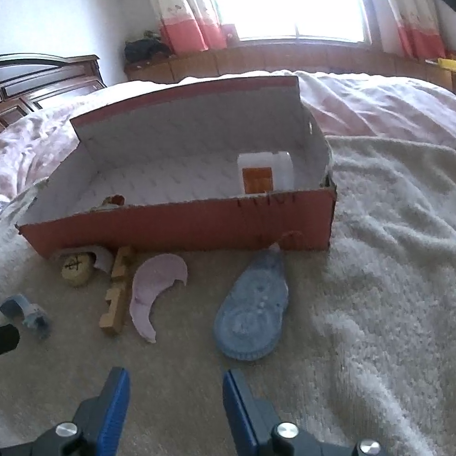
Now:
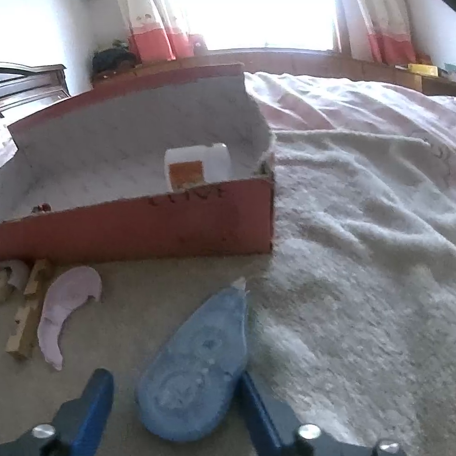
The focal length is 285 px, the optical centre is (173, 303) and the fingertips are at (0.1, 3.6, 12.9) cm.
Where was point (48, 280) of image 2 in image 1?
[133, 264]
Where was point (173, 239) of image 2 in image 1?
[251, 236]
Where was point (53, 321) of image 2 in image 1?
[142, 301]
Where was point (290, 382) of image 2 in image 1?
[348, 351]
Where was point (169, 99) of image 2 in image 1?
[230, 105]
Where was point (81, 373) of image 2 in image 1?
[174, 345]
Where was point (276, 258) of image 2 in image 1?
[332, 255]
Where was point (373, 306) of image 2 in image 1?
[408, 297]
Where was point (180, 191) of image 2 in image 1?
[262, 196]
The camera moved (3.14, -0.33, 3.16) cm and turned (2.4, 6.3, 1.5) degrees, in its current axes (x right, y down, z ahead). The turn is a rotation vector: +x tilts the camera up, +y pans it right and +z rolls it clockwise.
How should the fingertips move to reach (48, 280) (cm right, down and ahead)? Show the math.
Match in image 1: (133, 264)
Lens distortion: too large to triangulate
Depth by eye ≈ 18.9 cm
Right of the camera ≈ -8.9 cm
Down from the camera ≈ -1.6 cm
Offset = (right, down, depth) - fingertips = (-8.9, -1.6, 18.9) - (0.1, 3.6, 12.9) = (-9.0, -5.2, 6.0) cm
Is that point where the fingertips would close? no
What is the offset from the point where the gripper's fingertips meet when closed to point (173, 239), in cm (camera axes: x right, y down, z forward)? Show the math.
Match in image 1: (251, 236)
Lens distortion: too large to triangulate
Depth by eye ≈ 16.2 cm
Right of the camera = (x - centre x) * depth / focal length = (173 - 173) * 16.2 / 285 = 0.0 cm
Down from the camera = (y - centre y) * depth / focal length = (239 - 303) * 16.2 / 285 = -3.6 cm
Offset = (right, down, depth) - fingertips = (0.0, -3.6, 16.2) - (0.1, 3.6, 12.9) = (-0.1, -7.2, 3.3) cm
Is that point where the fingertips would close? no
